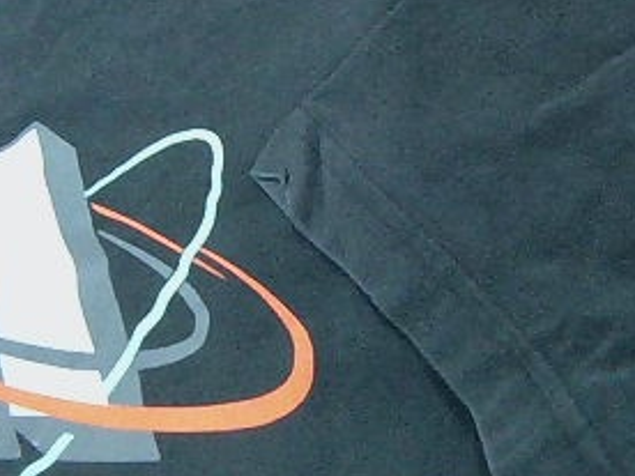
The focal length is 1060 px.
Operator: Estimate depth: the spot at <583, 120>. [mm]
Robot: 274 mm, roughly.
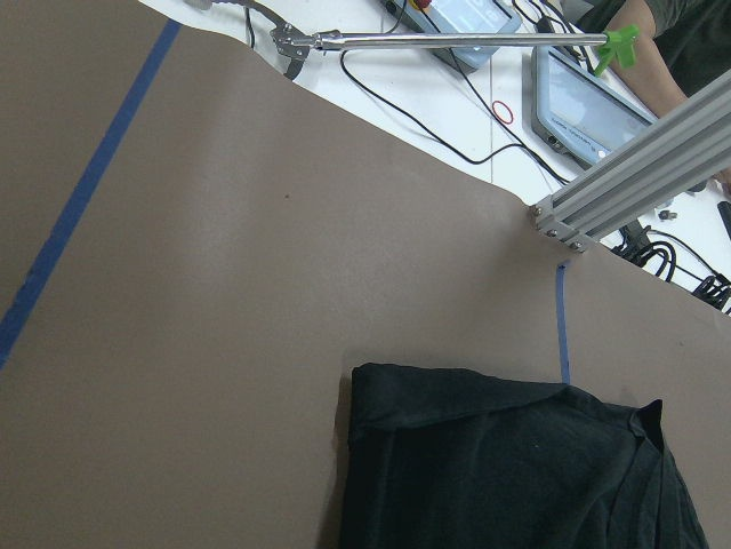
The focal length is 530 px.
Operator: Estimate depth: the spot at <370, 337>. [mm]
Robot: 378 mm, roughly.
